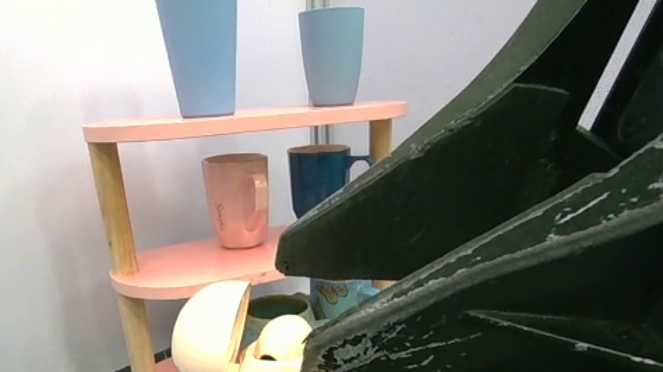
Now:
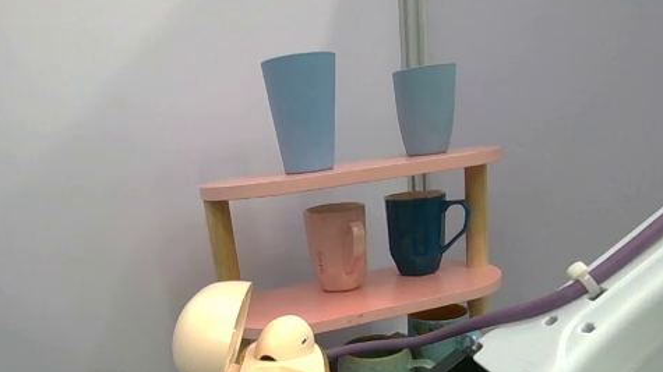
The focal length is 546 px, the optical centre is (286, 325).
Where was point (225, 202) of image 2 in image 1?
[113, 145]
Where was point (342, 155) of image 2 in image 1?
[244, 99]
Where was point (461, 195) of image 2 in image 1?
[366, 151]
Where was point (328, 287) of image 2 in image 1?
[229, 244]
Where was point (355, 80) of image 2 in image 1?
[257, 17]
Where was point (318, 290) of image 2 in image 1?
[218, 247]
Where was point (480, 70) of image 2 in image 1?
[387, 18]
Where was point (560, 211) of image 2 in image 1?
hidden
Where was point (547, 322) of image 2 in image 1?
moved
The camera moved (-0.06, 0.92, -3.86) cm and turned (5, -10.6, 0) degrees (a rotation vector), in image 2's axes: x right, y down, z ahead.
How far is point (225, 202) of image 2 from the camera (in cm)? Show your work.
Same point in image 1: (113, 145)
Lens distortion: small
Corrected for the turn = (113, 145) rotated by (-5, 10.6, 0) degrees = (222, 202)
Parallax in x = 222 - 225 = -3 px, too small to triangulate
Estimated depth ≈ 64.4 cm
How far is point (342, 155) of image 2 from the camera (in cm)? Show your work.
Same point in image 1: (244, 99)
Lens distortion: small
Corrected for the turn = (244, 99) rotated by (-5, 10.6, 0) degrees = (345, 153)
Parallax in x = 345 - 342 = 3 px, too small to triangulate
Estimated depth ≈ 93.8 cm
